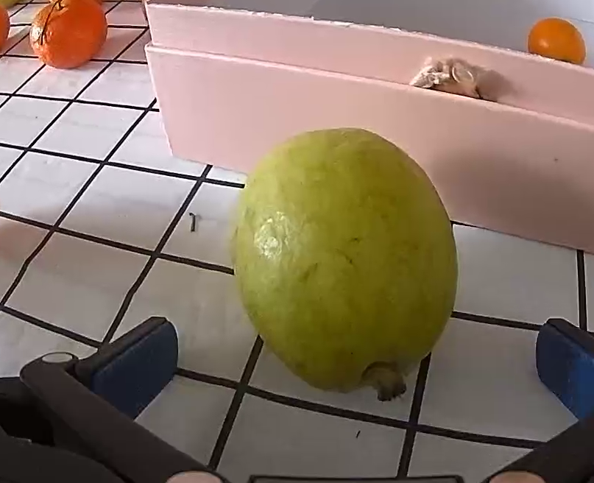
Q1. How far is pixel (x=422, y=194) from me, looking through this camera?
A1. Somewhere near 12.3 centimetres.

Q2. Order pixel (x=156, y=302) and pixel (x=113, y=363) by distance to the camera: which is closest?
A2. That's pixel (x=113, y=363).

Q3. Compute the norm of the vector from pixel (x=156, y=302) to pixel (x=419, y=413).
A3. Best guess: 8.9 centimetres.

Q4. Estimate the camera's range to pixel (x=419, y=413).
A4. Pixel (x=419, y=413) sits about 14.2 centimetres away.

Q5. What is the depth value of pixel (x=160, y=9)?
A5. It's 17.0 centimetres away.

